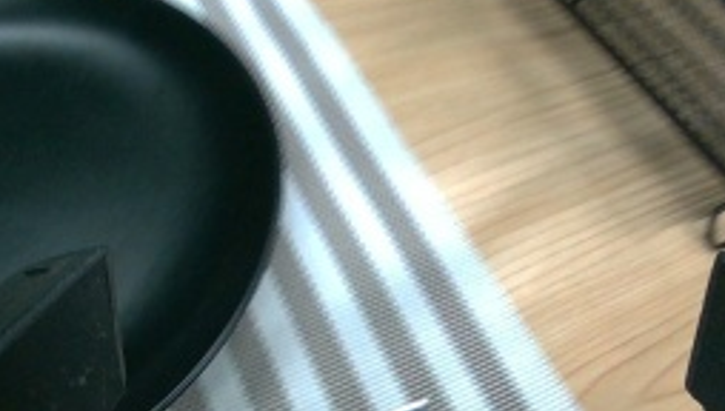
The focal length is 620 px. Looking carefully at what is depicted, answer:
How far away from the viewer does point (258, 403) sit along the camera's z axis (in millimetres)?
184

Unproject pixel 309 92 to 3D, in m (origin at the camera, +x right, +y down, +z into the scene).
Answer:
(-0.022, -0.046, 0.261)

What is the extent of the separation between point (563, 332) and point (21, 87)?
218 mm

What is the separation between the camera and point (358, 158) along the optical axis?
24.4 centimetres

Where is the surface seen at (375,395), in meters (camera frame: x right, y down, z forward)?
(0.004, 0.059, 0.190)

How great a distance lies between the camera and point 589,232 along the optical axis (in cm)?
23.5

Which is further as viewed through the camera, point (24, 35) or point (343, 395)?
point (24, 35)

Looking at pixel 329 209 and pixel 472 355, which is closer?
pixel 472 355

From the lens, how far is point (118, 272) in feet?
0.645

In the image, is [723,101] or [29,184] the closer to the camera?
[29,184]

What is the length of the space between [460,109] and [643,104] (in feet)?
0.275

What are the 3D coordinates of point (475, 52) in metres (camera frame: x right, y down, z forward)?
(0.051, -0.068, 0.287)

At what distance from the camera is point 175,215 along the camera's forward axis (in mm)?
209

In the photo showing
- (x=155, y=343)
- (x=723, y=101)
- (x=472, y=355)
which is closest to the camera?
(x=155, y=343)

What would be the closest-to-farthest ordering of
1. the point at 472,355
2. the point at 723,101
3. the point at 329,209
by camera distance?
the point at 472,355 < the point at 329,209 < the point at 723,101

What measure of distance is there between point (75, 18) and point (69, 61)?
1.9 cm

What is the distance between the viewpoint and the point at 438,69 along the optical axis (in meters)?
0.278

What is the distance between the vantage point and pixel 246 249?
18.9 cm

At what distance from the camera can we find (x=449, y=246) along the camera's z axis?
0.225 meters

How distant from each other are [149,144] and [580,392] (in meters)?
0.172

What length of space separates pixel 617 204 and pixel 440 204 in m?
0.071

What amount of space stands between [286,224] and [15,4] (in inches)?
5.61

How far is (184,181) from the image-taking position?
0.216m
